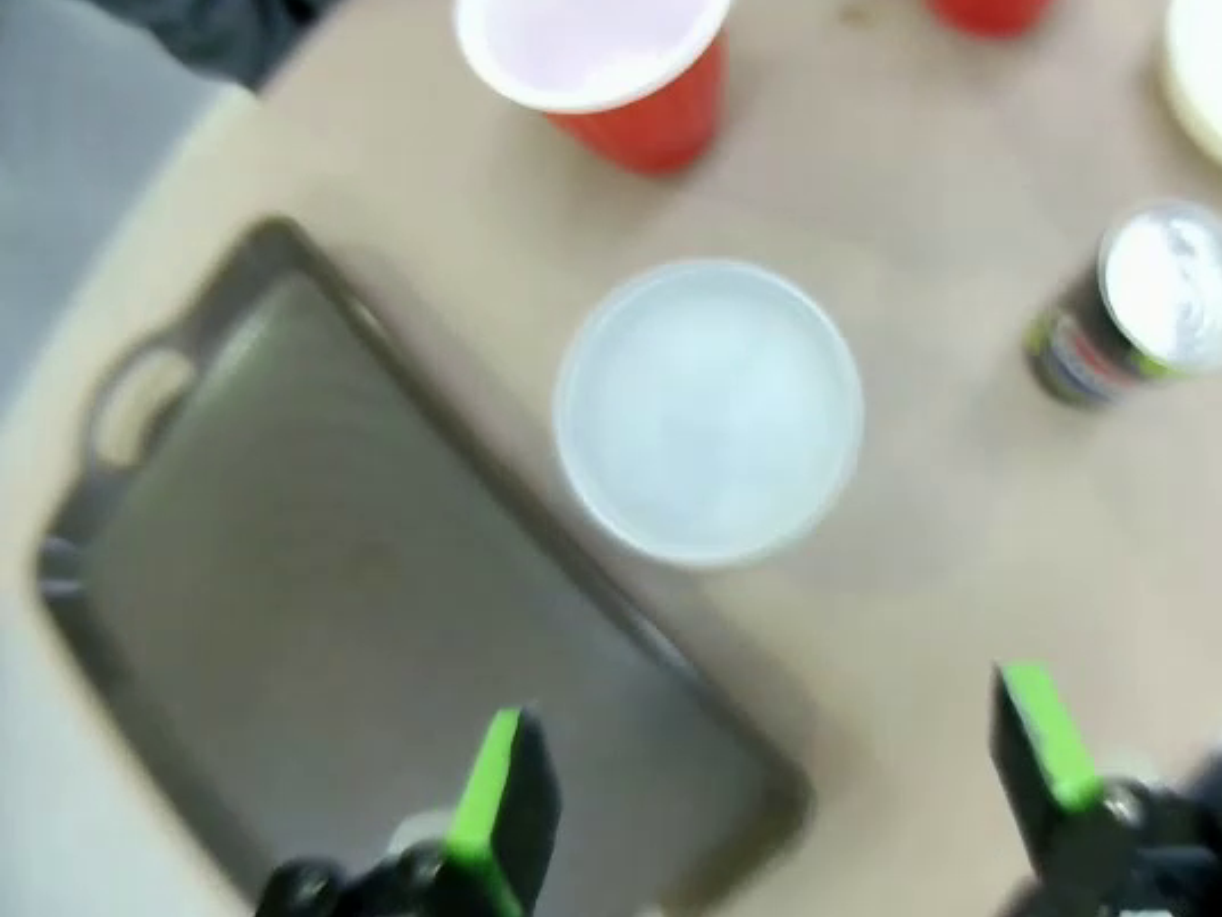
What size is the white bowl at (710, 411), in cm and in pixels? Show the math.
Real size ≈ 11.5 cm
Opposite edges: (552, 414), (862, 414)
Size in pixels = 862 − 552 = 310 px
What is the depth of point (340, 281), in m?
0.35
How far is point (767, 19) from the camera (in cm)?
36.7
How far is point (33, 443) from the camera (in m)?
0.40
